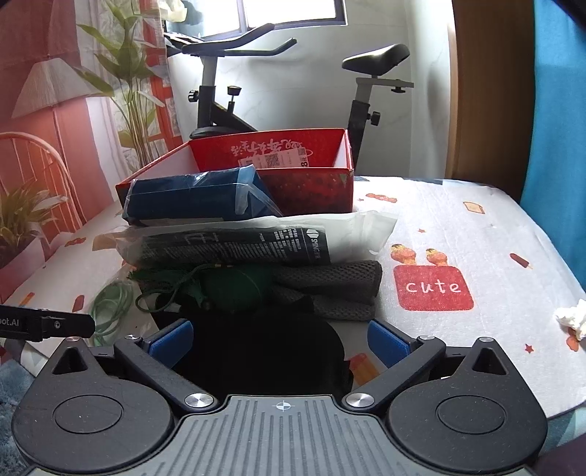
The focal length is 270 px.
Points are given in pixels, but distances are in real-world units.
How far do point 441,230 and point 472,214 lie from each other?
10.6cm

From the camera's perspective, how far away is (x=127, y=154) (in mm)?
656

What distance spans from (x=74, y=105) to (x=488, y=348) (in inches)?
30.56

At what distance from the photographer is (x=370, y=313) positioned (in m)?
0.252

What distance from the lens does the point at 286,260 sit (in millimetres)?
246

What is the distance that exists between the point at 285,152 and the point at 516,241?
1.401 feet

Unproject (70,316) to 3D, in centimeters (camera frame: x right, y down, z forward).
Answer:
(-16.4, 4.7, 16.3)

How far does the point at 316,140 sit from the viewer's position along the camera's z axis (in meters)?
0.437

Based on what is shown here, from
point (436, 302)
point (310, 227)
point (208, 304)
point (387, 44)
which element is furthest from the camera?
point (387, 44)

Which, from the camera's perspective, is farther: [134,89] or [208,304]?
[134,89]

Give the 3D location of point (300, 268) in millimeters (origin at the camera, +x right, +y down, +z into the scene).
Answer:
(18, 12, 258)

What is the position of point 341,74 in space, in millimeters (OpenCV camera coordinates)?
(260, -783, 969)

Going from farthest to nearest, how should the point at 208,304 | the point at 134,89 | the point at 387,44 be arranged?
the point at 387,44 > the point at 134,89 > the point at 208,304

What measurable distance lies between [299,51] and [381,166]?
0.657 meters

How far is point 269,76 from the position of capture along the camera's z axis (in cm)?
104.3

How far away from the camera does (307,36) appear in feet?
2.942

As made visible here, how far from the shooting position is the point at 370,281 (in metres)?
0.259

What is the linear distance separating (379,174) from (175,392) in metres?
1.318

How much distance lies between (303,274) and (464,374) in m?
0.197

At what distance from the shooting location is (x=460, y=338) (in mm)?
214

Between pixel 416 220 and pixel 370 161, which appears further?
pixel 370 161

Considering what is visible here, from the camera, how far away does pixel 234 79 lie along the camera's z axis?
3.542ft

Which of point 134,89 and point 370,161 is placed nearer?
point 134,89
